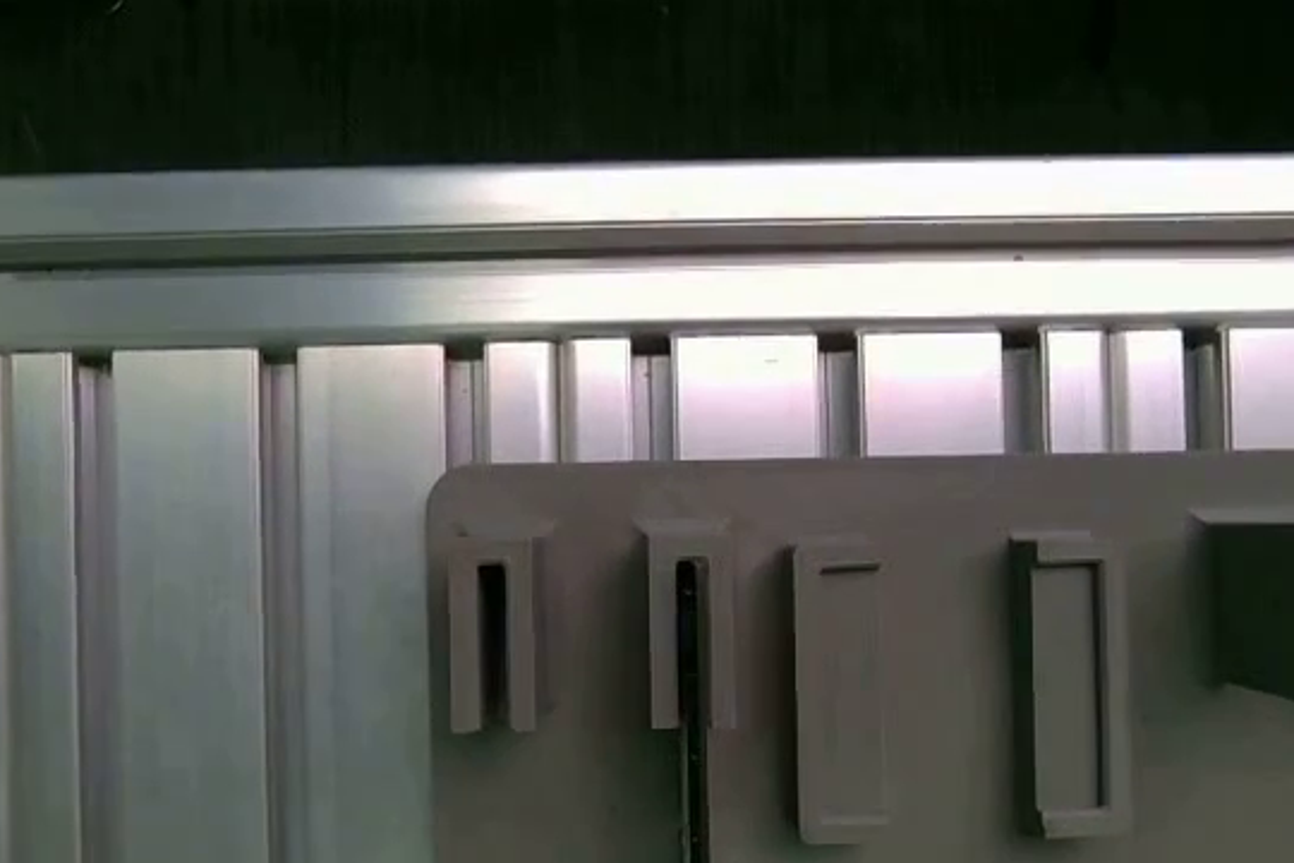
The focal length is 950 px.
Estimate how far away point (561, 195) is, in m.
0.199
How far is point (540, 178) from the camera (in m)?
0.199
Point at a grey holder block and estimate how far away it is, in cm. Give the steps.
Position in the image: (1069, 583)
Edges: (1066, 532), (1075, 836)
Apparent size = sqrt((1075 - 1066)**2 + (836 - 532)**2) = 304 px
Real size ~ 6.0 cm
Distance = focal length * real size / apparent size = 950 * 6.0 / 304 = 18.8 cm
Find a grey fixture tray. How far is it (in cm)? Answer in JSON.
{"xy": [1069, 691], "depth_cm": 18.7}
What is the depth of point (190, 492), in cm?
19.8
